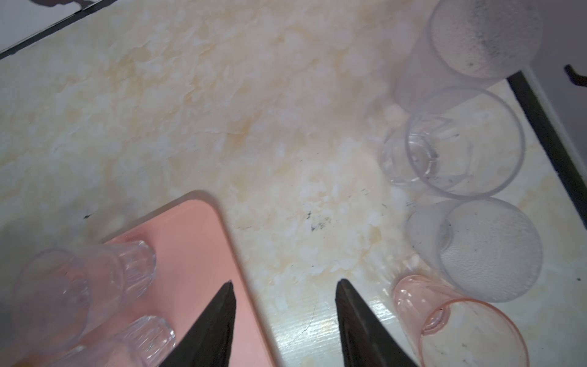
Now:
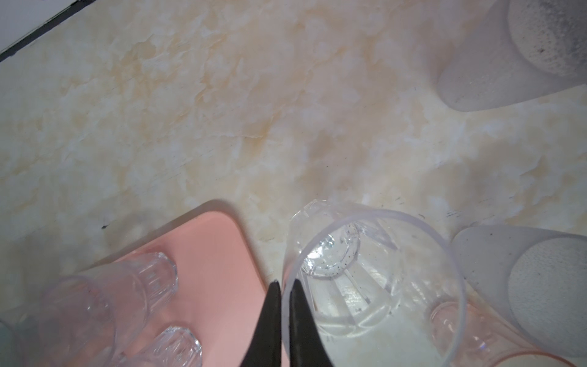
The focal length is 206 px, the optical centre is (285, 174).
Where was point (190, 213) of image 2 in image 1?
[172, 202]
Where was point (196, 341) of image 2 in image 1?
[171, 331]
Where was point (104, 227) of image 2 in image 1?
[86, 216]
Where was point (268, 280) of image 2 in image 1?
[243, 267]
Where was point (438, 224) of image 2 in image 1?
[398, 212]
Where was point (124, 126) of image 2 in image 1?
[115, 121]
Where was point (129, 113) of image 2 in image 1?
[121, 109]
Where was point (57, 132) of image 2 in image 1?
[49, 125]
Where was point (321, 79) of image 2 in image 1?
[297, 85]
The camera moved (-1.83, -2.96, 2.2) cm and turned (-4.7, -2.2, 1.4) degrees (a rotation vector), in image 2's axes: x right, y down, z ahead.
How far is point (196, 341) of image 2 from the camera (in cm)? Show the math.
In image 1: (171, 331)
Lens distortion: small, but non-square pixels can throw off triangulation
Depth by eye ≈ 25.5 cm
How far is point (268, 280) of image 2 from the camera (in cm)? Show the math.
In image 1: (243, 267)
Lens distortion: small, but non-square pixels can throw off triangulation
Depth by eye ≈ 24.3 cm
